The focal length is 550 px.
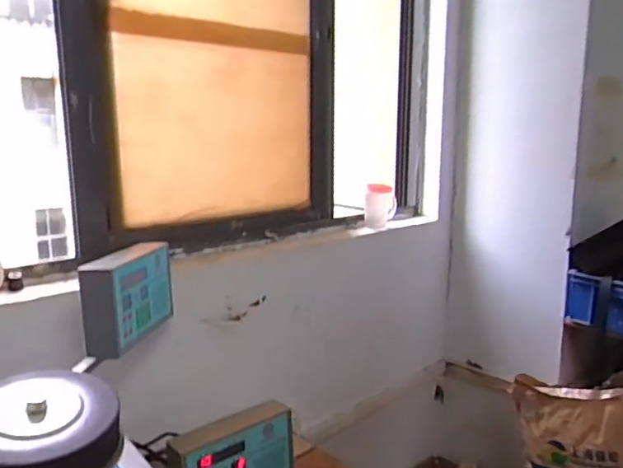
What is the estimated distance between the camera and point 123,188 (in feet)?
3.794

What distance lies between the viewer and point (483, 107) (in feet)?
5.836

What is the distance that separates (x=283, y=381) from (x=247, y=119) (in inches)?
25.79

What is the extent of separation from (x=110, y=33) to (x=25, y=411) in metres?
0.843

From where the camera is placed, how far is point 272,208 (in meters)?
1.347

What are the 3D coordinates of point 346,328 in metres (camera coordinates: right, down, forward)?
(0.101, 0.273, 1.599)

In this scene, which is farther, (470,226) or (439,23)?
(470,226)

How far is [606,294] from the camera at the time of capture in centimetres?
139.0

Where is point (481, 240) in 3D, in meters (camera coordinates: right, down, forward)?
(0.535, 0.019, 1.740)

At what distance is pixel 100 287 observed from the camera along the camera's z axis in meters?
0.870

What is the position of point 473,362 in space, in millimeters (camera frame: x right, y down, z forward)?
(503, 398, 1720)

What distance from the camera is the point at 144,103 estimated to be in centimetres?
115.4

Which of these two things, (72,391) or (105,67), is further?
(105,67)

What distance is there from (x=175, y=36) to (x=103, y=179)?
1.114ft

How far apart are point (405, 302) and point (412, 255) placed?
0.145m

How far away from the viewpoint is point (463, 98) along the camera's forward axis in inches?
65.34

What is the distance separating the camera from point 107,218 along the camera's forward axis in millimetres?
1117

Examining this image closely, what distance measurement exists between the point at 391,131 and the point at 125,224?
35.24 inches

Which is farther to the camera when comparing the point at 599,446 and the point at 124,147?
the point at 599,446

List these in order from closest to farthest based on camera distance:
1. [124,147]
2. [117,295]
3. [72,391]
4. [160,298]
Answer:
[72,391] → [117,295] → [160,298] → [124,147]

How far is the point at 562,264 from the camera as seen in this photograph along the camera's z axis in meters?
1.477

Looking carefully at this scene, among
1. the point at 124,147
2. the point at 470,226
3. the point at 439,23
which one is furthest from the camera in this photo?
the point at 470,226

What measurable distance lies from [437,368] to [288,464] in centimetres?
87.4
